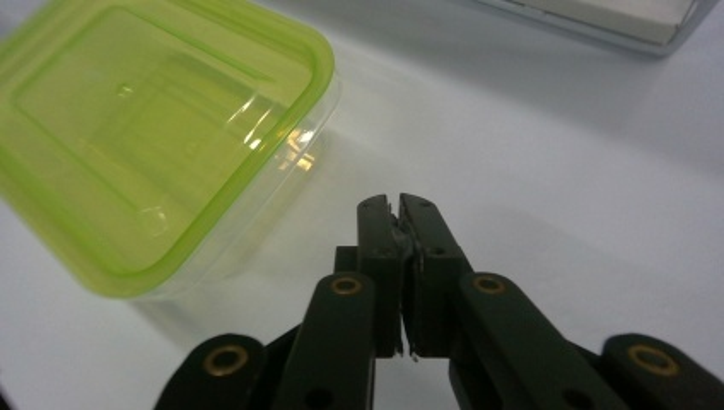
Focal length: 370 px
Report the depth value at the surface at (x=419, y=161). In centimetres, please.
16.4 cm
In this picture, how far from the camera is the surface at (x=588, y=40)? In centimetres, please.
16.9 cm
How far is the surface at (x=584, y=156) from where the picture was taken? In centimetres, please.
15.1 cm
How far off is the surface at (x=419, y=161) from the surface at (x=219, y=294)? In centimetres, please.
10.4 cm
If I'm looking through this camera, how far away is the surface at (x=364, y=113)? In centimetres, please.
17.8 cm
